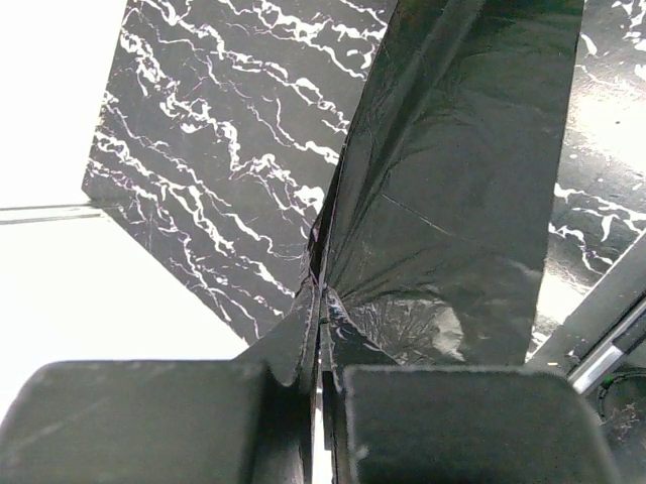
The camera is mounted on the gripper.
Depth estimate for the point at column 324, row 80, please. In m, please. 0.444
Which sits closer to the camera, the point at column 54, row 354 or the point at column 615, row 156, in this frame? point at column 615, row 156
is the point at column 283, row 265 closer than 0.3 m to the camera no
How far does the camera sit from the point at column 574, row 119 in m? 0.339
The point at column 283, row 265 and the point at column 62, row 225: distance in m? 0.412
